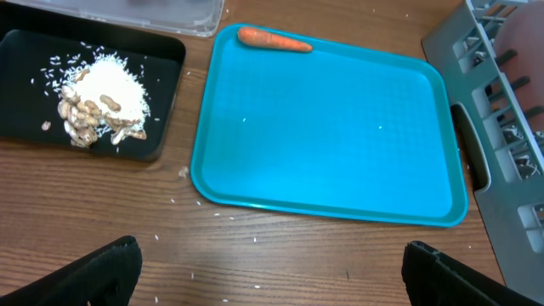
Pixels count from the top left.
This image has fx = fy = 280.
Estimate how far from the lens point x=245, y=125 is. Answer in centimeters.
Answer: 40.7 centimeters.
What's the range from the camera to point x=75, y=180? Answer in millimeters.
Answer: 339 millimeters.
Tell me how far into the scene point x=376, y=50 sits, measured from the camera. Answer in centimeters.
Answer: 49.7 centimeters.
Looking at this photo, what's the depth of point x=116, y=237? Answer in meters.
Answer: 0.326 meters.
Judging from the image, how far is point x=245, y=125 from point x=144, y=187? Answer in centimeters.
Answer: 15.9 centimeters.
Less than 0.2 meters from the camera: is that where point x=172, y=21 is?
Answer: No.
